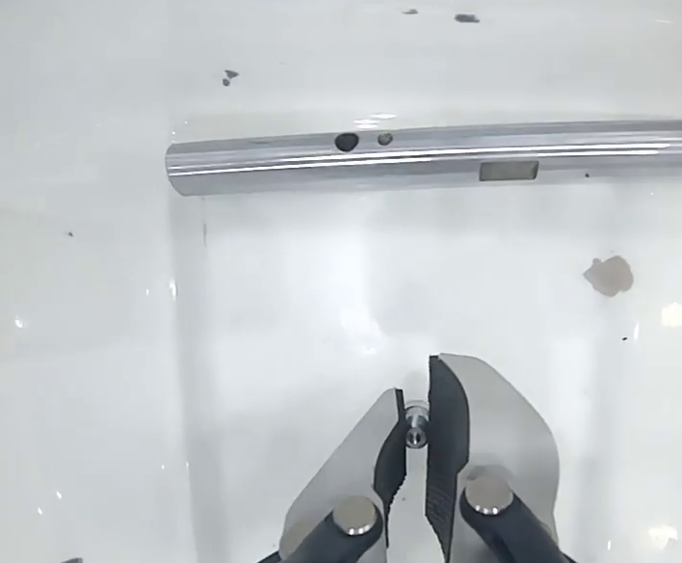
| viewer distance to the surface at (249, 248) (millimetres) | 156 |
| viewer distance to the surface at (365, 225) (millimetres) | 148 |
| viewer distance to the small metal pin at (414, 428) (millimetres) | 114 |
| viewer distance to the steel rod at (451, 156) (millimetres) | 135 |
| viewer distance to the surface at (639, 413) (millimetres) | 132 |
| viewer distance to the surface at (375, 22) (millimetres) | 147 |
